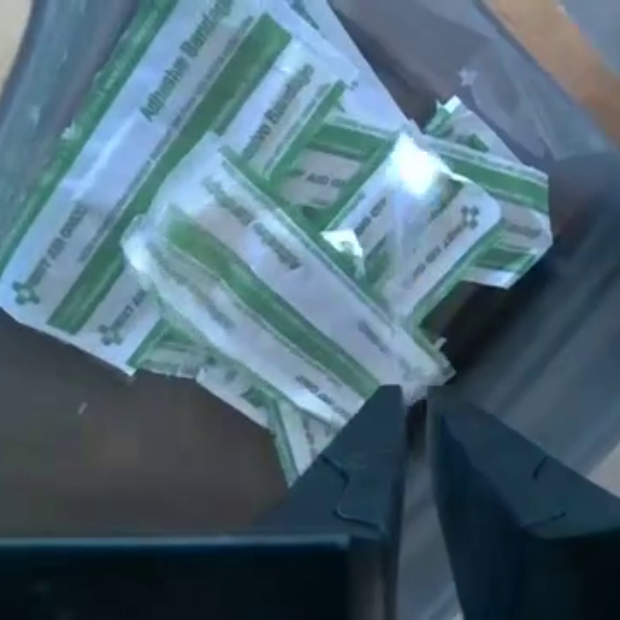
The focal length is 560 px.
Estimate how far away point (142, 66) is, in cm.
11.7
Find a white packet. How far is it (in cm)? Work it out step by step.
Location: (252, 281)
Edge pixels: (228, 358), (331, 251)
Size in pixels = sqrt((331 - 228)**2 + (358 - 251)**2) = 149 px
Real size ~ 3.6 cm
Distance = focal length * real size / size in pixels = 560 * 3.6 / 149 = 13.5 cm
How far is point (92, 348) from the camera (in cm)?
14.0
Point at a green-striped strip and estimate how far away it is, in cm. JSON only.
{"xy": [264, 43], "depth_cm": 11.8}
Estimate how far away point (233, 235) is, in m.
0.127
